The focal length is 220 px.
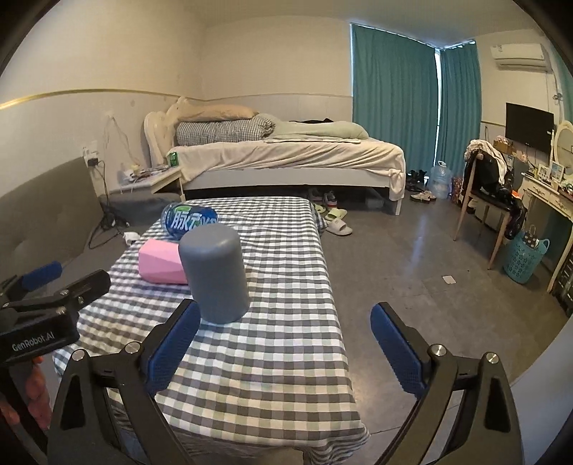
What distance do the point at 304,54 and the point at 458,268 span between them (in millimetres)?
3153

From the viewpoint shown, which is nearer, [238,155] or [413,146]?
[238,155]

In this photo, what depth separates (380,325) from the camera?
9.4cm

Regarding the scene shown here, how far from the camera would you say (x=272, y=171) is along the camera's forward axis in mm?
1623

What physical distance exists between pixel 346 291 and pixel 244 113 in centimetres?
164.0

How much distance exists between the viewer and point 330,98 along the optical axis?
2.613 meters

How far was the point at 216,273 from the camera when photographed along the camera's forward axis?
0.210m

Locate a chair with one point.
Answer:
(490,200)

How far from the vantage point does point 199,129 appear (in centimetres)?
164.6

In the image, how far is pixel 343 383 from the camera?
0.567 feet

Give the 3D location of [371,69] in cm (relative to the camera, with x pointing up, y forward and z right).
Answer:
(253.7, 236.6, 125.9)

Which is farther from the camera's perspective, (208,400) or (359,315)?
(359,315)

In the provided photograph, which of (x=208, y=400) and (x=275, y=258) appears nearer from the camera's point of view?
(x=208, y=400)

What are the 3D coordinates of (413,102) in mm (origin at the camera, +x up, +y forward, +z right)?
(2193, 2560, 2014)

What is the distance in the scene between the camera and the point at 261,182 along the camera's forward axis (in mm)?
1662

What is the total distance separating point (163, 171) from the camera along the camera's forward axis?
134.8 cm

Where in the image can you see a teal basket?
(524,257)

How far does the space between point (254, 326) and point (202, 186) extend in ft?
5.442

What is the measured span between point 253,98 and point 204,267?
10.292 ft
